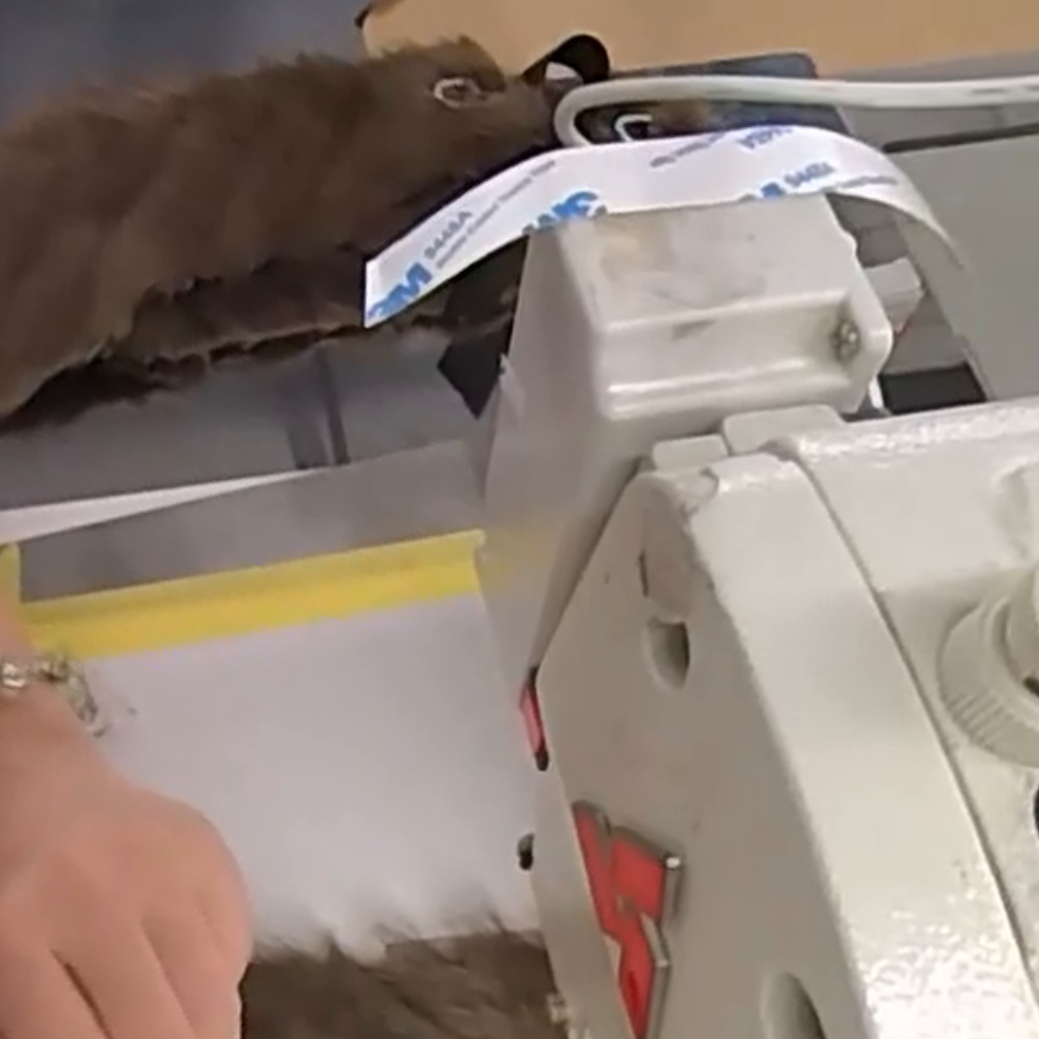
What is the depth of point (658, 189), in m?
0.20
